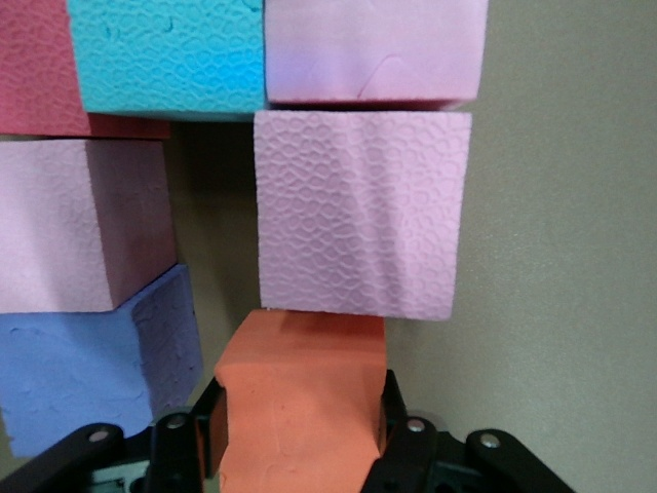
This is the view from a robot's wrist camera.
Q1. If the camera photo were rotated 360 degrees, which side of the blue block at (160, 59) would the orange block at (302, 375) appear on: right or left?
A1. right

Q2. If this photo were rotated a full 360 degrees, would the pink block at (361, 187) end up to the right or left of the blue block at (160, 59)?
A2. right

